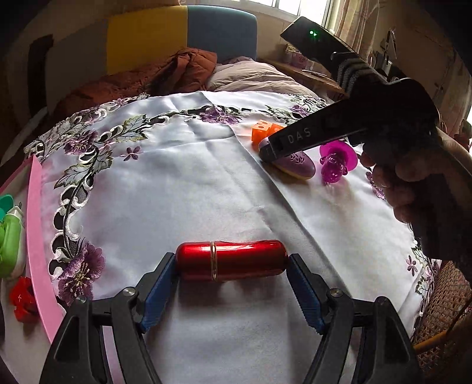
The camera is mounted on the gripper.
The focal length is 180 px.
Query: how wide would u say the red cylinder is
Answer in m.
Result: 0.02
